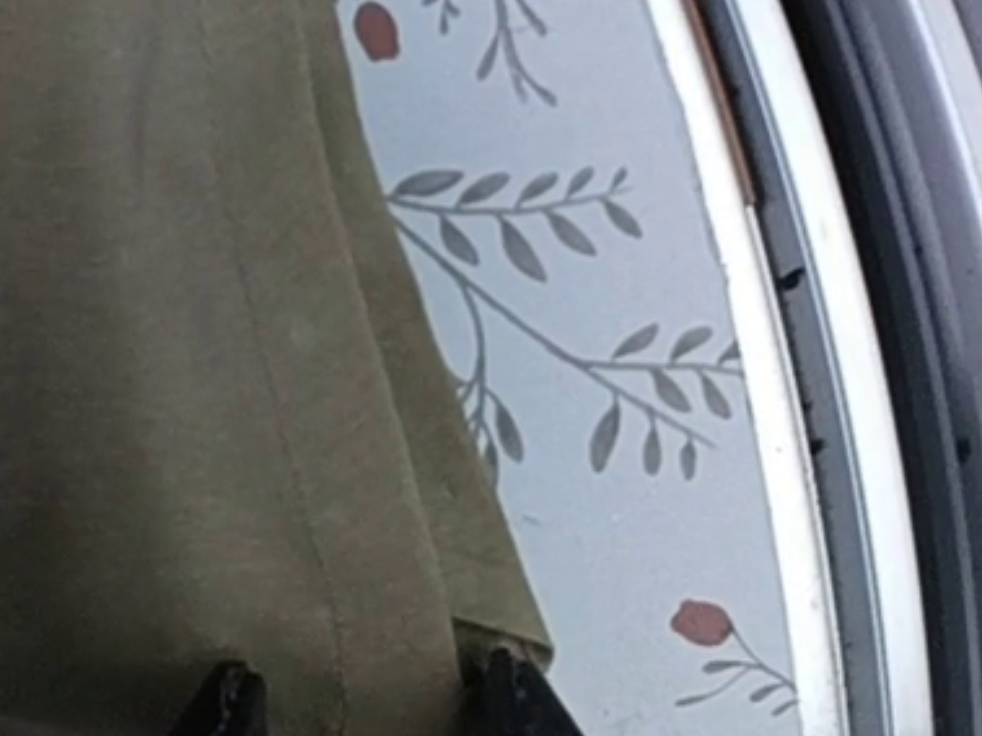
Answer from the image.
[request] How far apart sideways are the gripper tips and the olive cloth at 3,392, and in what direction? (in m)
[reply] left 0.044 meters
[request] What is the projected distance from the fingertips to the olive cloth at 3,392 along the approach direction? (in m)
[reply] 0.019 meters
